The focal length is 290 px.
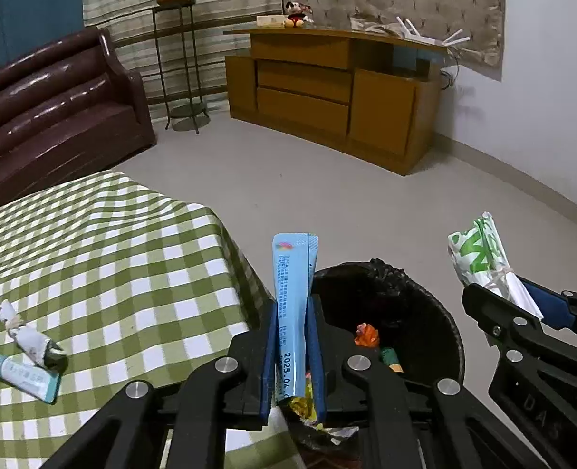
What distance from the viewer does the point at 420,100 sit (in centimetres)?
110.4

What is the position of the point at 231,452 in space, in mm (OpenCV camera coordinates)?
(-27, 101, 106)

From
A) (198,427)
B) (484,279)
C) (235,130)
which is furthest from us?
(235,130)

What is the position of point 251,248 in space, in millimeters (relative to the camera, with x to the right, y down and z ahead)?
(-131, 49, 1039)

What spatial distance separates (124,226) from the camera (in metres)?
0.24

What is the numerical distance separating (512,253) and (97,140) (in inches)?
86.72

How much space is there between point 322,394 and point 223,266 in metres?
0.14

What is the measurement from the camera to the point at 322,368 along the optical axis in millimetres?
78

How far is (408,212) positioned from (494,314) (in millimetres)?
1141

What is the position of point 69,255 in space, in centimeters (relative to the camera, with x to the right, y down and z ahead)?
(-19.4, 1.8, 20.5)

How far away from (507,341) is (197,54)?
7.353 feet

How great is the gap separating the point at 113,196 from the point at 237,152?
1.35 meters

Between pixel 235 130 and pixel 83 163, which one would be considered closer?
pixel 83 163

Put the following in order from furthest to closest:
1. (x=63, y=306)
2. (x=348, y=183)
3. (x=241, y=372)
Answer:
(x=348, y=183), (x=63, y=306), (x=241, y=372)

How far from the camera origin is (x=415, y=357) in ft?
1.01

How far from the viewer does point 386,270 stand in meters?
0.33

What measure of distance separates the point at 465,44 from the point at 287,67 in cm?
99.1

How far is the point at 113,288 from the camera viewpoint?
0.18 metres

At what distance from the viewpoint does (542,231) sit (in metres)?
1.06

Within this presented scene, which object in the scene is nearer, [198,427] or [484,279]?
[198,427]

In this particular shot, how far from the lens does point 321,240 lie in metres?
1.06

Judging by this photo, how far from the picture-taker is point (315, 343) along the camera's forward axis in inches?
3.57

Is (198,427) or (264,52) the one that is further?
(264,52)
